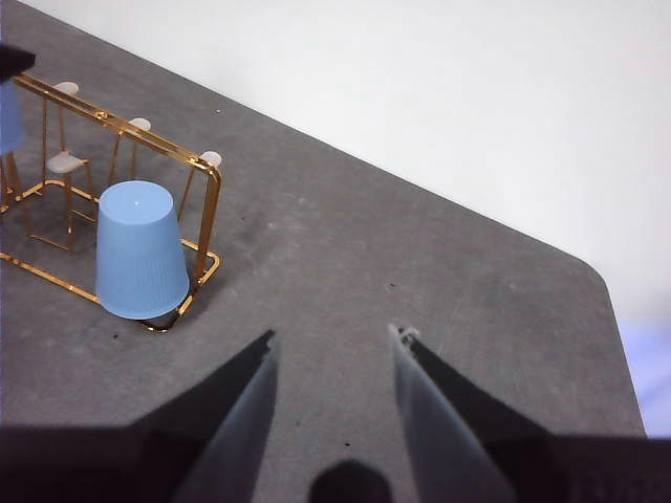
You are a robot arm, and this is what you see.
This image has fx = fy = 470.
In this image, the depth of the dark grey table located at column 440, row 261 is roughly 726 millimetres.
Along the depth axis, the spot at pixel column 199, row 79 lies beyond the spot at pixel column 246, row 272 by 271 millimetres.
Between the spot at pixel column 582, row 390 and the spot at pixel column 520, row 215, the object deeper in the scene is the spot at pixel column 520, row 215.
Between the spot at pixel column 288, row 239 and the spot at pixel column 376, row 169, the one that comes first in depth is the spot at pixel column 288, row 239.
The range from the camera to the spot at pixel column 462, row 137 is 794 millimetres.
